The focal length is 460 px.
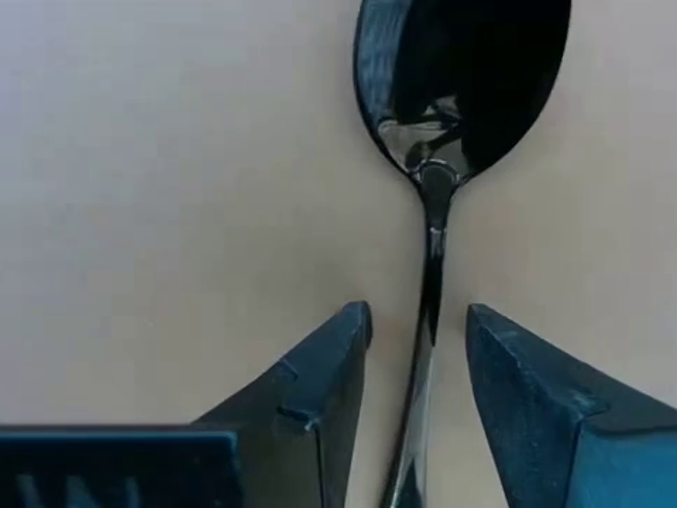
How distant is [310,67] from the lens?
0.090 meters

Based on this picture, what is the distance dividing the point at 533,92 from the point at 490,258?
36 millimetres

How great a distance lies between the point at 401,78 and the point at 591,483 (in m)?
0.075

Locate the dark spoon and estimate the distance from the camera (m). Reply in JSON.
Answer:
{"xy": [461, 71], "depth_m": 0.089}

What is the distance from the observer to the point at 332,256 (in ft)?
0.328

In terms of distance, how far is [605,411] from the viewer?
5.9 centimetres

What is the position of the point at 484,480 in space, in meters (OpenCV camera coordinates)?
(0.039, 0.060, 0.118)

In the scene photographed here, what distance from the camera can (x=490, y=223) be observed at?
0.319 ft

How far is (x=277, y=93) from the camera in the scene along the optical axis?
91 mm

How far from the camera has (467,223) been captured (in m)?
0.098

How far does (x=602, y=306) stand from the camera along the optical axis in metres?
0.101

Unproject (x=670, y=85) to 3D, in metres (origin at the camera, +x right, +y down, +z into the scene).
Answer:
(0.068, -0.035, 0.088)

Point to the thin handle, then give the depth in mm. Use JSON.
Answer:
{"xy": [426, 282], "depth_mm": 103}

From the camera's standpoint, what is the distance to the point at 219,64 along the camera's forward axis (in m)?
0.089

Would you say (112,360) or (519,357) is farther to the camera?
(112,360)

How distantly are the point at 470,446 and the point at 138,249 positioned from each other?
0.301 feet

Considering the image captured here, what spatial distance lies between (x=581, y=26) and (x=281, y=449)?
0.093 meters

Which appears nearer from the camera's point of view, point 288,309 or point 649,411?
point 649,411
